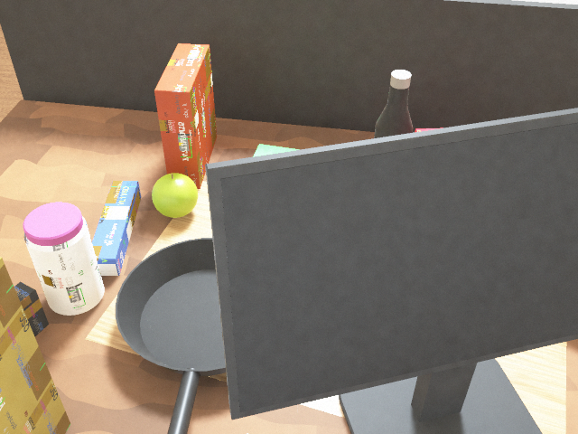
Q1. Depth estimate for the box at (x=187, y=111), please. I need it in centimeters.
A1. 100.7 cm

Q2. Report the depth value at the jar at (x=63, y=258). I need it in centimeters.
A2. 81.7 cm

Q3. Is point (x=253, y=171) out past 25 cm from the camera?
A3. yep

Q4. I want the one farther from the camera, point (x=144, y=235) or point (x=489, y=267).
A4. point (x=144, y=235)

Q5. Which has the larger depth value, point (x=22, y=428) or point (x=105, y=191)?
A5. point (x=105, y=191)

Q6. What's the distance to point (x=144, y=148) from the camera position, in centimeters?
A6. 120.2 cm

